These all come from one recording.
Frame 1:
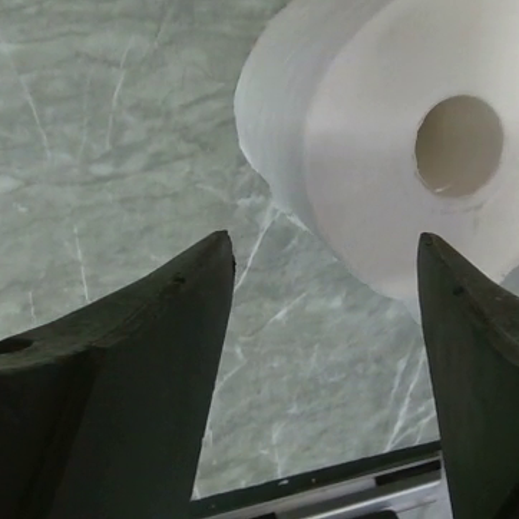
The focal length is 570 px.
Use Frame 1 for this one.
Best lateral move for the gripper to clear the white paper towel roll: left.
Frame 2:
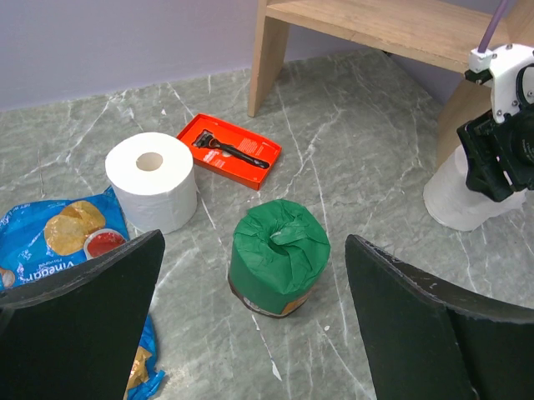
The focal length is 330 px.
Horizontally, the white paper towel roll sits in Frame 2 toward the left.
